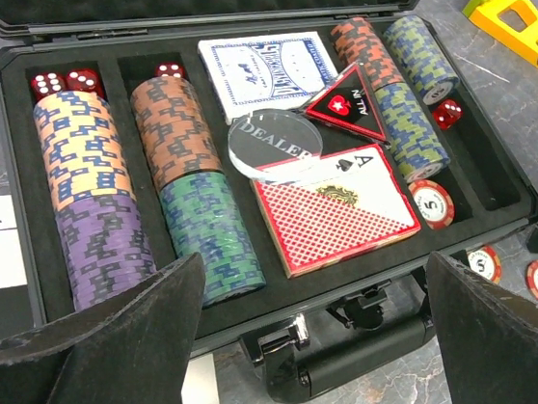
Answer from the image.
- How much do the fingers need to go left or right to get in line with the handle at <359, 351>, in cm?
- Estimate: 2.6 centimetres right.
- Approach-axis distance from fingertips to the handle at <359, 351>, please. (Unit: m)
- Approx. 0.019 metres.
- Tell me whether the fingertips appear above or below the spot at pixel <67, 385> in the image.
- In the image, the fingertips are above the spot at pixel <67, 385>.
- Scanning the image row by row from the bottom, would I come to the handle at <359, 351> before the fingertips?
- Yes.
